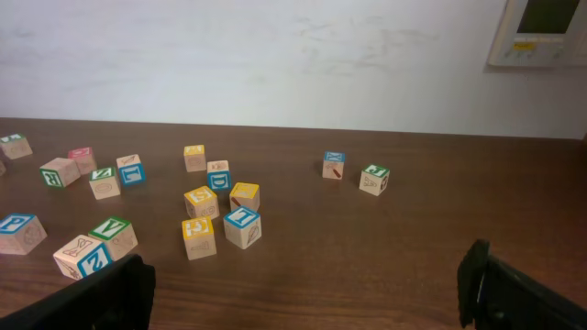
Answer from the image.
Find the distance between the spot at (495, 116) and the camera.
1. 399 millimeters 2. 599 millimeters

2. 599 millimeters

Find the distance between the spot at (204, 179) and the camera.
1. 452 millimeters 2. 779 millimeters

1. 452 millimeters

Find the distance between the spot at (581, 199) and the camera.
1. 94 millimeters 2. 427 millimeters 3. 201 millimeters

2. 427 millimeters

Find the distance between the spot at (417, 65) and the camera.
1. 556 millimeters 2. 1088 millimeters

1. 556 millimeters

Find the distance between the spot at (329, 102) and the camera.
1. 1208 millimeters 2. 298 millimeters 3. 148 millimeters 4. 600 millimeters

4. 600 millimeters

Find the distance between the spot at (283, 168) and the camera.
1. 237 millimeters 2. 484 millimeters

2. 484 millimeters

